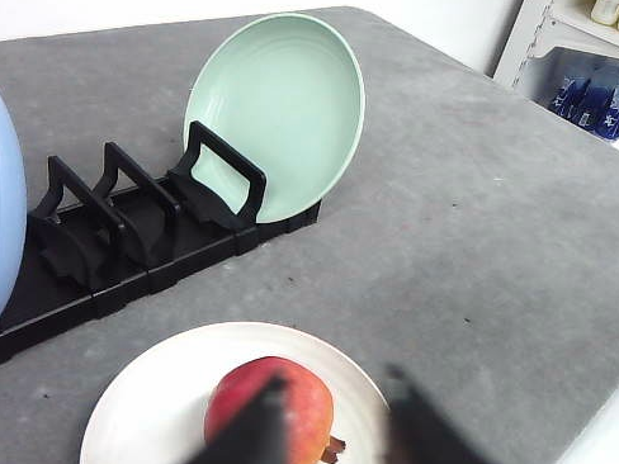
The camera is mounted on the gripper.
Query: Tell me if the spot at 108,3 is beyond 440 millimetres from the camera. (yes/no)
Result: yes
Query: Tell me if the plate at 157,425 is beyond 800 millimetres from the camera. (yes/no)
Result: no
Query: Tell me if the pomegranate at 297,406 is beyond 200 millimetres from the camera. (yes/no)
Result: no
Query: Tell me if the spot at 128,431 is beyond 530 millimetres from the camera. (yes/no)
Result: no
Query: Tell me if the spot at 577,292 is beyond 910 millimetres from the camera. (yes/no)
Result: no
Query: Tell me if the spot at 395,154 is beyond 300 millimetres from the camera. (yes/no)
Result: yes
